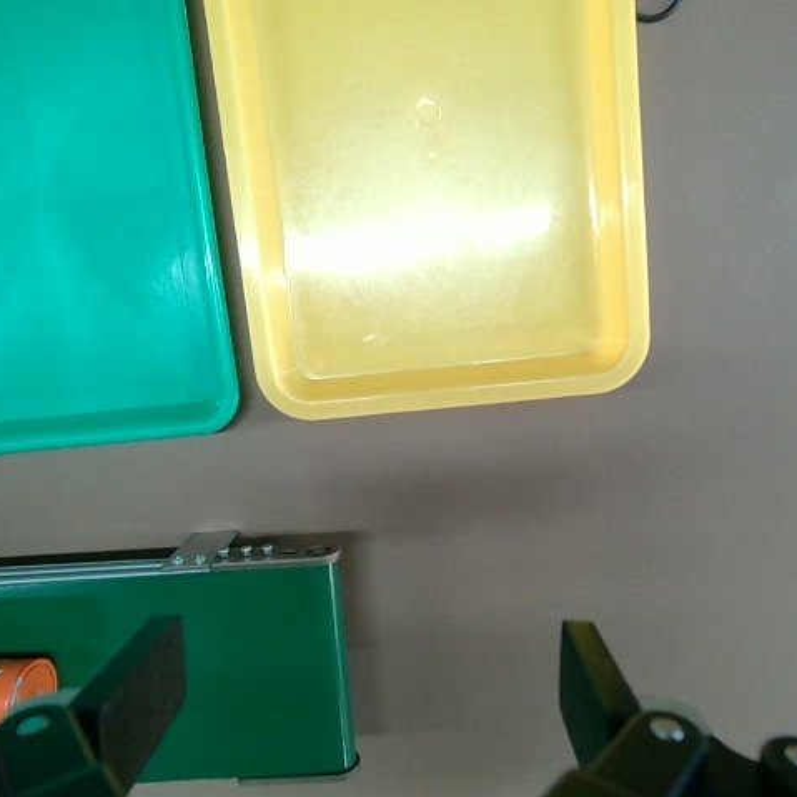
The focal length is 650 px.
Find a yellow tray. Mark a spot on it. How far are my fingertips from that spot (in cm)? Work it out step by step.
Where the fingertips would meet: pixel (377, 636), depth ≈ 16.4 cm
Yellow tray: pixel (433, 200), depth ≈ 43.8 cm
Forward = object depth - fingertip depth = 43.8 - 16.4 = 27.4 cm
Right of the fingertips ≈ 2.0 cm
Down from the fingertips ≈ -19.7 cm
Straight-line distance = sqrt(forward^2 + right^2 + down^2) = sqrt(27.4^2 + 2.0^2 + (-19.7)^2) = 33.8 cm
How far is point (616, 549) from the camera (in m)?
0.474
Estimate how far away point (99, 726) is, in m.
0.113
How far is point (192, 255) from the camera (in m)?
0.446
